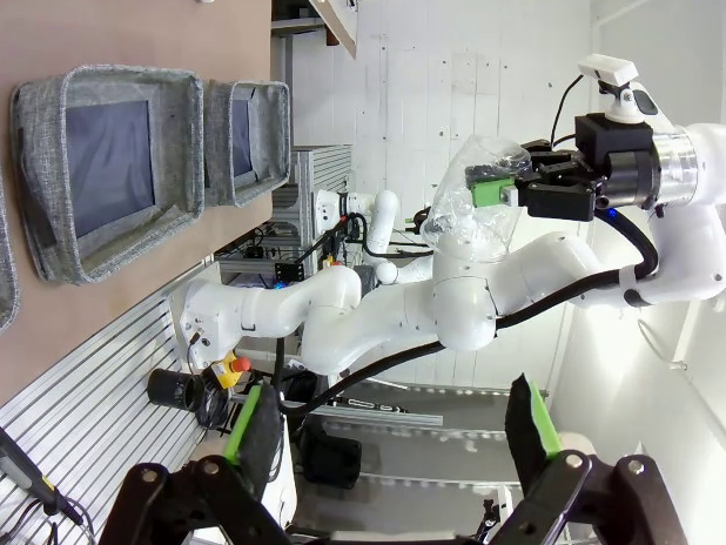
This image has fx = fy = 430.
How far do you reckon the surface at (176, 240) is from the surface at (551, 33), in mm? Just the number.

3488

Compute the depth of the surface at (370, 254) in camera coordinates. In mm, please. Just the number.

2025

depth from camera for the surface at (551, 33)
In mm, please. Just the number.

2900

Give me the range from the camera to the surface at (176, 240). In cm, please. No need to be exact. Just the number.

66

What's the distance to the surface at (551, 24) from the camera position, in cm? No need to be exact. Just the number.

287

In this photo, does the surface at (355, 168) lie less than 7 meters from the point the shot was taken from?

Yes

